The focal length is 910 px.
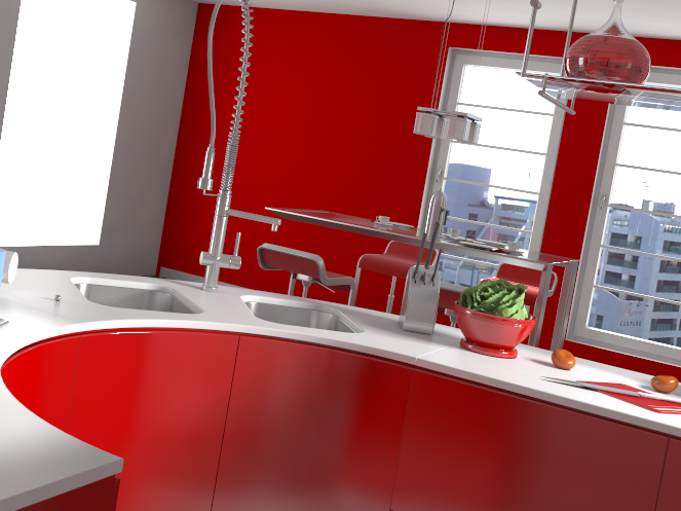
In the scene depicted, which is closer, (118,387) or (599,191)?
(118,387)

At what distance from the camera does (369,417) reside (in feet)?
7.82

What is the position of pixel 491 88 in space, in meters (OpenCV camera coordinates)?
(1.21, -1.34, 7.36)

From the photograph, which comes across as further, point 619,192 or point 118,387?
point 619,192

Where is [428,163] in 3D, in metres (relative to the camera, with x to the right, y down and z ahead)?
(0.72, -0.75, 7.46)

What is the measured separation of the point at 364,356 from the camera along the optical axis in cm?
238

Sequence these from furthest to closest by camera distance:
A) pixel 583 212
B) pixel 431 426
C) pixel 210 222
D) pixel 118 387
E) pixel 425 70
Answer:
pixel 210 222 > pixel 425 70 > pixel 583 212 > pixel 431 426 > pixel 118 387

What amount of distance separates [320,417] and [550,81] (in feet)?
3.45

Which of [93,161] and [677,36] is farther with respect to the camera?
[93,161]

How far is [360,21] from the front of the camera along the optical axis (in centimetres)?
768

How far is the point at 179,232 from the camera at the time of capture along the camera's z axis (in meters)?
8.49

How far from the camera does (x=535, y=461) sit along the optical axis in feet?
7.27

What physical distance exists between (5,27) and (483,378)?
5.26 meters

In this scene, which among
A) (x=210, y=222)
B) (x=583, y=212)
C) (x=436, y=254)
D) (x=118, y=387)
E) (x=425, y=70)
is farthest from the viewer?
(x=210, y=222)

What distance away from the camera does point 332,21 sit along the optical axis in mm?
7788

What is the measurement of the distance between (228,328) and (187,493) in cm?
44

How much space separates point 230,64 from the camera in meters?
8.22

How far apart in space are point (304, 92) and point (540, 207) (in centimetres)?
226

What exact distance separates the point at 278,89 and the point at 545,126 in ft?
7.68

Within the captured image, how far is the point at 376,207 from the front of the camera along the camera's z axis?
7.66 m

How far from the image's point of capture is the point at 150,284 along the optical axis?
2730 mm

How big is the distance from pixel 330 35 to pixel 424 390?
5.92m

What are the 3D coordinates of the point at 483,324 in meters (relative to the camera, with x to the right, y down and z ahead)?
(0.38, 0.18, 2.50)
